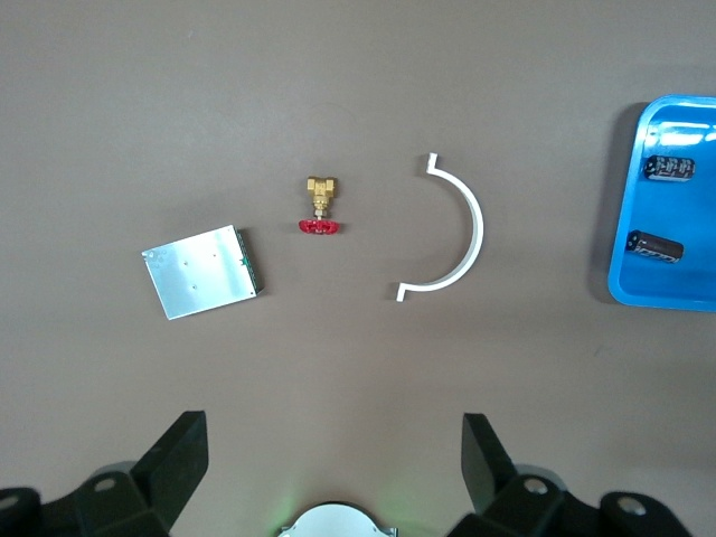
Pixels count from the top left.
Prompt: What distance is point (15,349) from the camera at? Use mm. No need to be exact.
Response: Approximately 642 mm

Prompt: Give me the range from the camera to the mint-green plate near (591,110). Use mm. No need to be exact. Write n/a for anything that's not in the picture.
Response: n/a

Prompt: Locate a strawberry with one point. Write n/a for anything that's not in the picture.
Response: n/a

